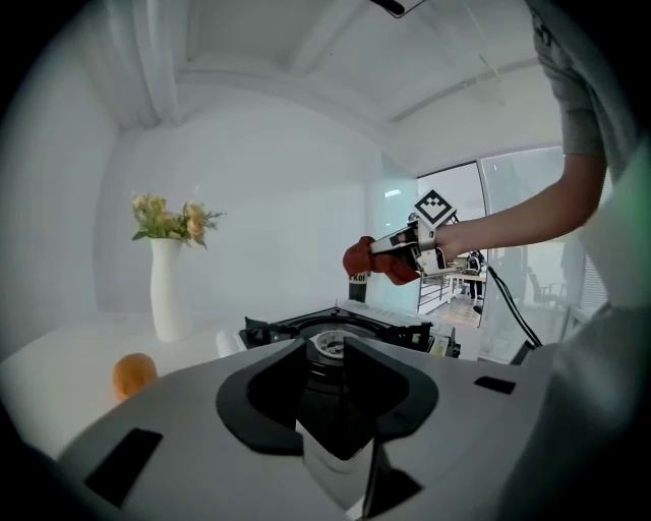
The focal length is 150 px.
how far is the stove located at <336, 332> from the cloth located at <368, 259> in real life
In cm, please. 17.2 cm
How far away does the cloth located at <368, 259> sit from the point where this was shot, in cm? 33.0 cm
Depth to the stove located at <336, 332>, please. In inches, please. 9.1 in
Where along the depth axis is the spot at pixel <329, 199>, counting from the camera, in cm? 123.2 cm
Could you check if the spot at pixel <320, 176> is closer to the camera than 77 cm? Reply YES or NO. NO
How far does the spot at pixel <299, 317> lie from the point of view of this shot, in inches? 11.1 in
